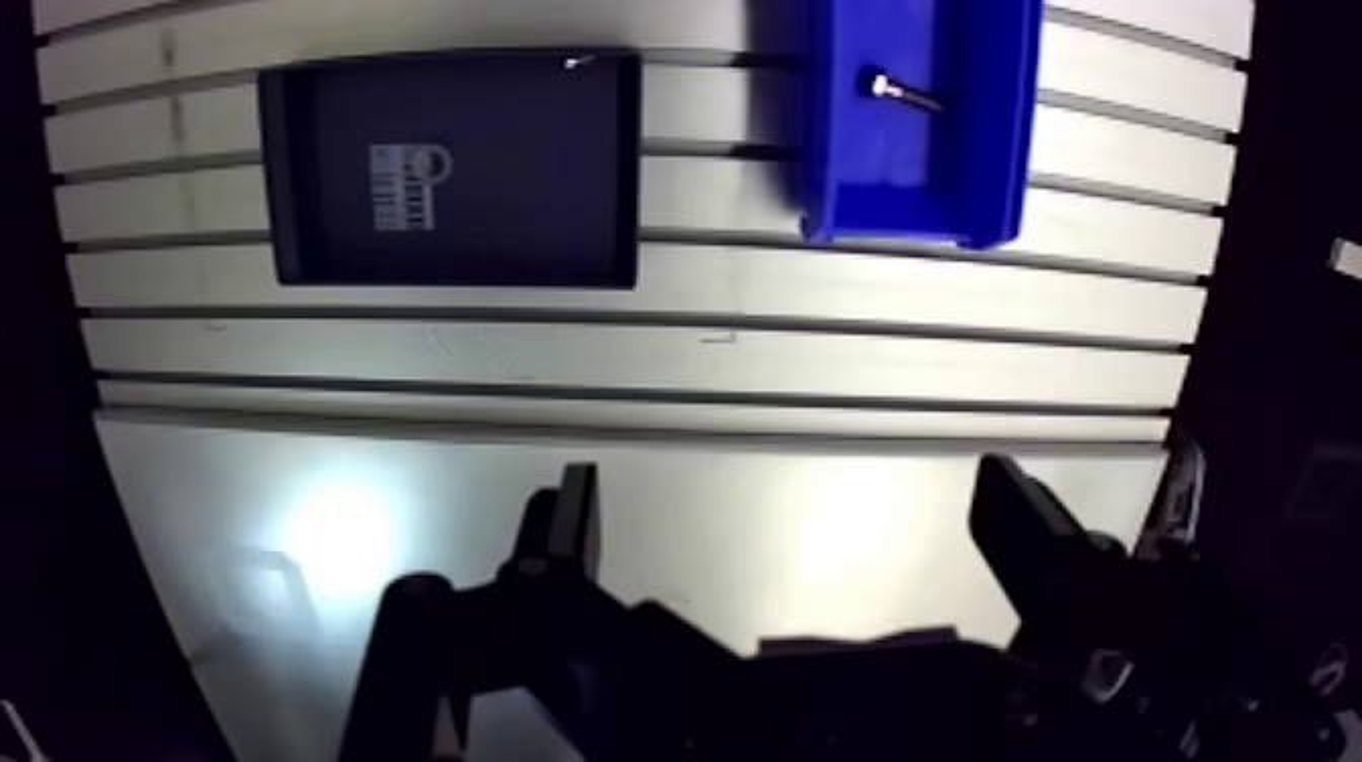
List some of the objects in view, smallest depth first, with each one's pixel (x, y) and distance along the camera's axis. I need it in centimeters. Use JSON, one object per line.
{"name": "metal bolt", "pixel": [878, 82], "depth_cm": 36.6}
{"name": "blue plastic bin", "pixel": [882, 169], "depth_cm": 40.3}
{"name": "black tray", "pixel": [457, 167], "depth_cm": 40.5}

